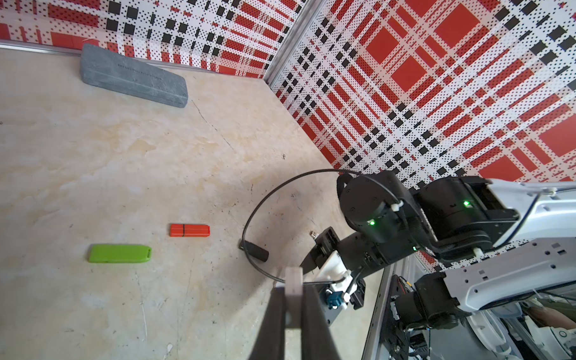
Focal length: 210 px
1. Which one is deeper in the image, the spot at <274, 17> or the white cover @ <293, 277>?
The spot at <274, 17>
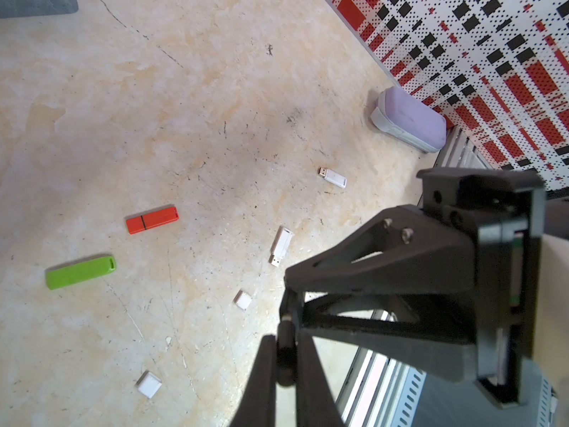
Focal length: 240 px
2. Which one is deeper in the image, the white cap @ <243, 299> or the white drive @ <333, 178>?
The white drive
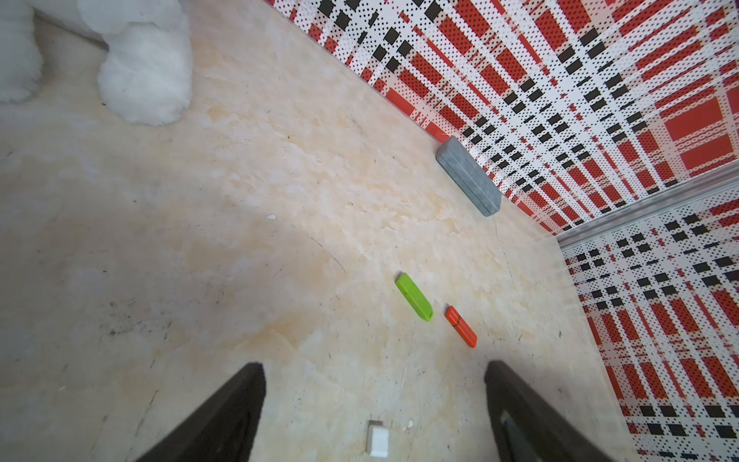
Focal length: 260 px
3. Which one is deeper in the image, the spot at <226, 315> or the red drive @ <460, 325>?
The red drive @ <460, 325>
